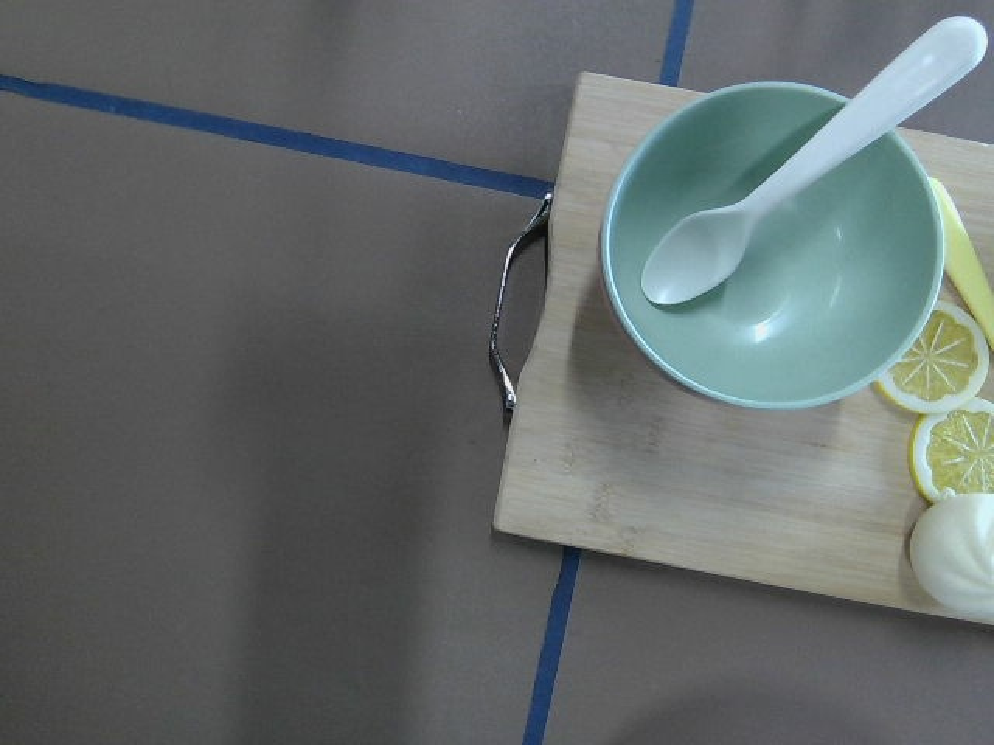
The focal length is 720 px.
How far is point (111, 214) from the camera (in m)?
0.38
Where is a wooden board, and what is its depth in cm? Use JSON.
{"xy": [626, 464], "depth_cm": 36.1}
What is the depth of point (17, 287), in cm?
37.7
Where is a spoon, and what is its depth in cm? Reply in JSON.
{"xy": [695, 256], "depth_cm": 33.0}
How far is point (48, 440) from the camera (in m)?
0.37
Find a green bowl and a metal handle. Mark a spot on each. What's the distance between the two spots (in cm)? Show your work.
Green bowl: pixel (827, 301), depth ≈ 32.9 cm
Metal handle: pixel (536, 225), depth ≈ 37.6 cm
Offset in the image plane ≈ 13.8 cm
Depth offset = 37.6 − 32.9 = 4.7 cm
Distance = √(offset in the image plane² + depth offset²) = √(13.8² + 4.7²) = 14.6 cm
